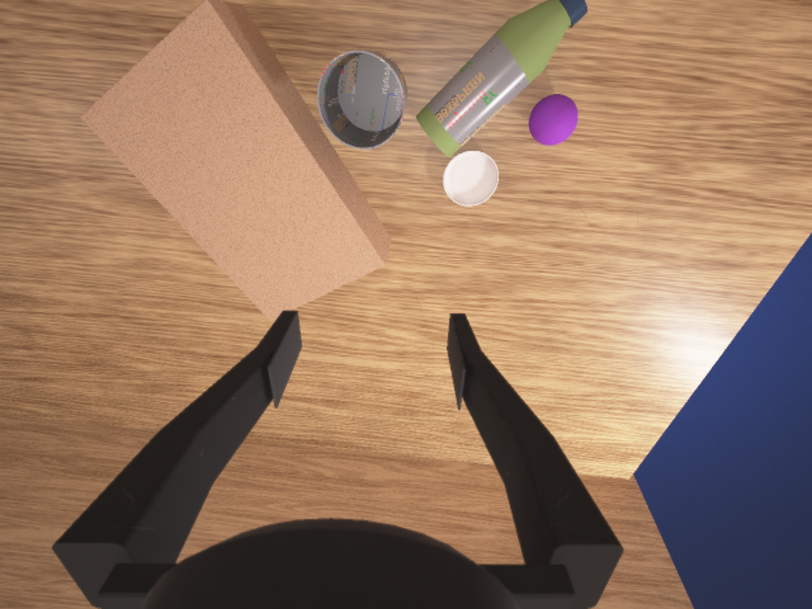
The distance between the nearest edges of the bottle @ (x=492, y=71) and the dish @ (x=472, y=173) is 0.01 m.
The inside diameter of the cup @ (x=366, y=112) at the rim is 0.07 m.
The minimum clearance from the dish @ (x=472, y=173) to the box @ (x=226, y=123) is 0.08 m.
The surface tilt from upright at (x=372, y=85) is 90°.
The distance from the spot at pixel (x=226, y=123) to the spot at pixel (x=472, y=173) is 0.24 m.
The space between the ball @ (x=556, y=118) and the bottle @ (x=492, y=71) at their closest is 0.02 m.
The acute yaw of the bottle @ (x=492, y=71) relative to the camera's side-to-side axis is 44°.
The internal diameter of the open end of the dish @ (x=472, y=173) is 0.06 m.
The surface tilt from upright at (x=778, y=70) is 90°.
